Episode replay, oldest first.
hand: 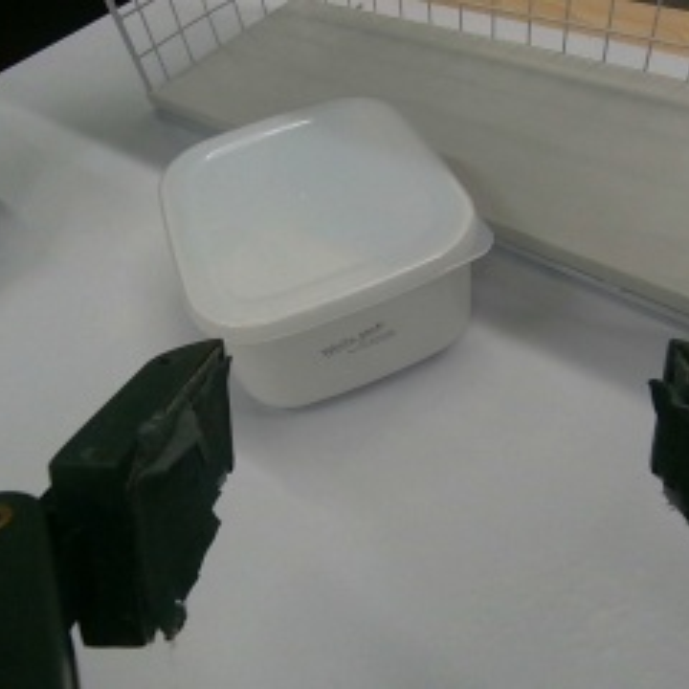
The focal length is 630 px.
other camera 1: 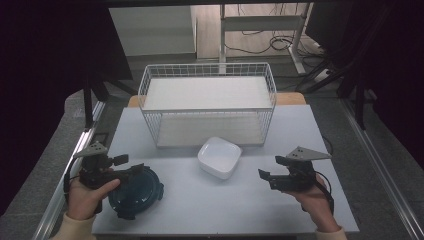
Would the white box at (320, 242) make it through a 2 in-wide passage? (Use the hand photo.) no
